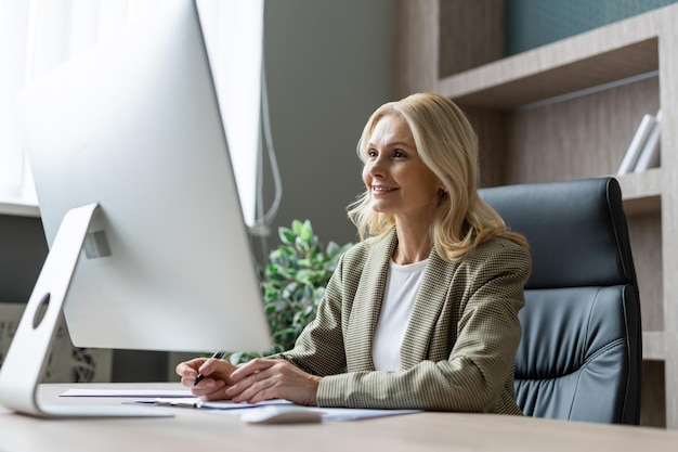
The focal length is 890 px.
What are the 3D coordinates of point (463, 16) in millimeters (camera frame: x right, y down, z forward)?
(502, -846, 3584)

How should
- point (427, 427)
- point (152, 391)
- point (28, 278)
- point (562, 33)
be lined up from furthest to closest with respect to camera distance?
point (562, 33) → point (28, 278) → point (152, 391) → point (427, 427)

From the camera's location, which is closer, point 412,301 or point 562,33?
point 412,301

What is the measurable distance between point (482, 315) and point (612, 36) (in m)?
1.72

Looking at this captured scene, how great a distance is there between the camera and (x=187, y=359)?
121 inches

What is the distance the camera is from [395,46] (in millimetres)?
3754

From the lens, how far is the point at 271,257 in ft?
9.68

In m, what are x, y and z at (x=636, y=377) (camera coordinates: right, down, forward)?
(0.56, 0.28, 1.66)

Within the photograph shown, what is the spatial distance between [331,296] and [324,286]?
3.38 feet

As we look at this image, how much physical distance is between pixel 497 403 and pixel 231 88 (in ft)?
6.78

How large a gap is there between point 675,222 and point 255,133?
152 cm

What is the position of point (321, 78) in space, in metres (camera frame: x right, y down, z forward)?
(-0.07, -0.59, 3.53)

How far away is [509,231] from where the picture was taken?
1794 mm

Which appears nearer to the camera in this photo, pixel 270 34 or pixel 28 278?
pixel 28 278

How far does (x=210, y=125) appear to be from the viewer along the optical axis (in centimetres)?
101

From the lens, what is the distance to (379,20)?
3.73 metres

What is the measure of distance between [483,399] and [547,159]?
2.22 meters

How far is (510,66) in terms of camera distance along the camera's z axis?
324 cm

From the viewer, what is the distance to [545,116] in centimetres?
348

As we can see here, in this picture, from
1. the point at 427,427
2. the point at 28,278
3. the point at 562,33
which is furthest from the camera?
the point at 562,33

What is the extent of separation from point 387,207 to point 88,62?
733 millimetres

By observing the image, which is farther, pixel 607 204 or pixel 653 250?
pixel 653 250

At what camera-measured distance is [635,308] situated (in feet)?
5.59
